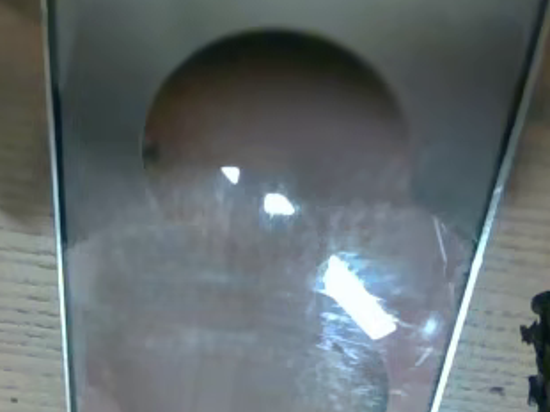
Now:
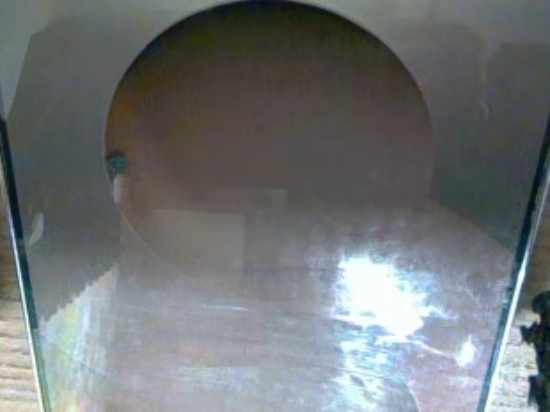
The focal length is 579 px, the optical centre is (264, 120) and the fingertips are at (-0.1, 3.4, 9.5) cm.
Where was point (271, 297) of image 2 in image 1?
[269, 273]
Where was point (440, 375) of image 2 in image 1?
[407, 345]
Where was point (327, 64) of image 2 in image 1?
[327, 83]
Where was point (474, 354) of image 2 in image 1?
[436, 327]
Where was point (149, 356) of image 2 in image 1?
[161, 319]
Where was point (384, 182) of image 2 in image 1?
[367, 181]
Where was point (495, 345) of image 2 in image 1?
[454, 321]
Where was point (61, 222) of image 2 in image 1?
[99, 201]
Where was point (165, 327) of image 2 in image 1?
[178, 295]
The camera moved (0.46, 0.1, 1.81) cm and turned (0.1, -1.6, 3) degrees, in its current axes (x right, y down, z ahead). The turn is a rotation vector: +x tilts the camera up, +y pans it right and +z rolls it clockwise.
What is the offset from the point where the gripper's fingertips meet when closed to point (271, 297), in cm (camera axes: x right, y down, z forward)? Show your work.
Same point in image 1: (269, 273)
Lens distortion: small
Corrected for the turn = (269, 273) rotated by (-0.1, 1.6, -3) degrees = (293, 273)
Shift in y = 273 - 297 = -24 px
Pixels from centre = 273 - 120 = 153 px
Depth = (focal length · move down - pixels from centre · move ahead) / shift = (579 · 0.1 - 153 · 1.81) / (-24) = (57.9 - 276.93) / (-24) = -219.03 / (-24) = 9.1 cm
Right of the camera = (x - centre x) · depth / focal length = (271 - 264) · 9.1 / 579 = 0.1 cm
Down from the camera = (y - centre y) · depth / focal length = (297 - 120) · 9.1 / 579 = 2.8 cm
From the fingertips = (right, down, depth) - fingertips = (0.1, 2.8, 9.1) - (-0.1, 3.4, 9.5) = (0.2, -0.6, -0.4) cm
Is that point where the fingertips would close? yes
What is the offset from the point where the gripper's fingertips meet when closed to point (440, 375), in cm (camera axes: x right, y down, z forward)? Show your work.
Same point in image 1: (407, 345)
Lens distortion: small
Corrected for the turn = (407, 345) rotated by (-0.1, 1.6, -3) degrees = (436, 340)
Shift in y = 340 - 375 = -35 px
Pixels from centre = 340 - 120 = 220 px
Depth = (focal length · move down - pixels from centre · move ahead) / shift = (579 · 0.1 - 220 · 1.81) / (-35) = (57.9 - 398.2) / (-35) = -340.3 / (-35) = 9.7 cm
Right of the camera = (x - centre x) · depth / focal length = (440 - 264) · 9.7 / 579 = 2.9 cm
Down from the camera = (y - centre y) · depth / focal length = (375 - 120) · 9.7 / 579 = 4.3 cm
From the fingertips = (right, down, depth) - fingertips = (2.9, 4.3, 9.7) - (-0.1, 3.4, 9.5) = (3.0, 0.9, 0.2) cm
Is that point where the fingertips would close? maybe
